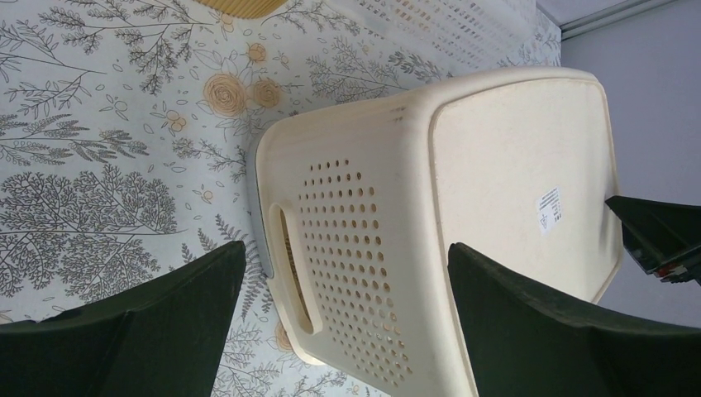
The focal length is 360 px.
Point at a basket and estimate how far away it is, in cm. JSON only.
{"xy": [441, 165], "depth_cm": 20.6}
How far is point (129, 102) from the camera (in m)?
0.276
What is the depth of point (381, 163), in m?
0.208
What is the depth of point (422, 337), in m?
0.213
